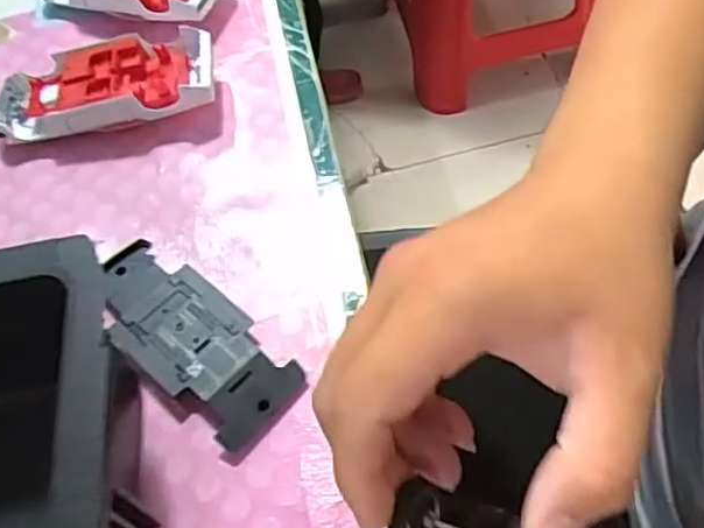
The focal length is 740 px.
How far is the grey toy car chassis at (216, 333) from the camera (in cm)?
35.8
